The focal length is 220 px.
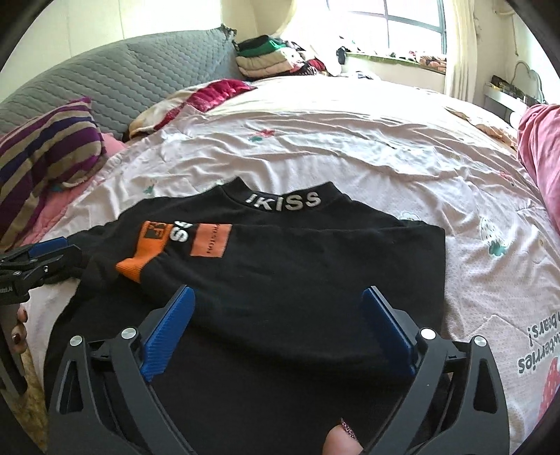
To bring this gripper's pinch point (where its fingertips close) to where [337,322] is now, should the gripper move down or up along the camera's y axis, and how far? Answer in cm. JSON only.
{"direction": "down", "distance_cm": 3.6}

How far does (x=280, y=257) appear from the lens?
0.21m

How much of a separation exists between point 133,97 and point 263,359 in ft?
3.98

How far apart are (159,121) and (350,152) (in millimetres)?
745

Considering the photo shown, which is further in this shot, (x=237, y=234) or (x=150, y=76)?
(x=150, y=76)

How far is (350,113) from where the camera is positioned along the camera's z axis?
1.595ft

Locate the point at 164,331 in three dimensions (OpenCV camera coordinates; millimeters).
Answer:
(-49, 44, 76)

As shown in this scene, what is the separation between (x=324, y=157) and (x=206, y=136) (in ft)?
1.11

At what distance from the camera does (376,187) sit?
0.926ft

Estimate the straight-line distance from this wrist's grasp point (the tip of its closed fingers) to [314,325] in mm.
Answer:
51

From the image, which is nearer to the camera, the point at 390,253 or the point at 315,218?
the point at 390,253

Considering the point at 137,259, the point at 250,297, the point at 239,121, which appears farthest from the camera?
the point at 239,121

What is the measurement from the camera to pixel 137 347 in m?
0.06

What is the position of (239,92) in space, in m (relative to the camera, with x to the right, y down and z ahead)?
(-0.207, -0.735, 0.967)

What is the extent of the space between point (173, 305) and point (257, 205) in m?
0.19

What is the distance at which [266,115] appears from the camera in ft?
1.78

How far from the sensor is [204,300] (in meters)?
0.17

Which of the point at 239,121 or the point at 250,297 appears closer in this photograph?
the point at 250,297

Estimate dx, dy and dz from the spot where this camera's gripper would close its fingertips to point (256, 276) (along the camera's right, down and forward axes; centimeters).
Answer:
(-2.1, 0.6, 6.5)

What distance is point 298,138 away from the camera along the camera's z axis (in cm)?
42.7

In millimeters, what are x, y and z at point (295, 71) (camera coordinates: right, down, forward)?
(141, -1313, 1429)

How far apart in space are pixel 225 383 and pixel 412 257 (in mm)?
193

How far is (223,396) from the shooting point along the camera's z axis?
117 millimetres

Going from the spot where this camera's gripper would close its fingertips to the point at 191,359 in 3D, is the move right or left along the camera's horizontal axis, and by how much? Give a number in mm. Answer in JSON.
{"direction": "left", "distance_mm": 70}

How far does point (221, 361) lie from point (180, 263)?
0.12 metres

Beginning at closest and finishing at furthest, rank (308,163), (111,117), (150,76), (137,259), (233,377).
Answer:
(233,377)
(137,259)
(308,163)
(111,117)
(150,76)

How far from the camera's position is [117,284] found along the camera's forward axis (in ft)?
0.64
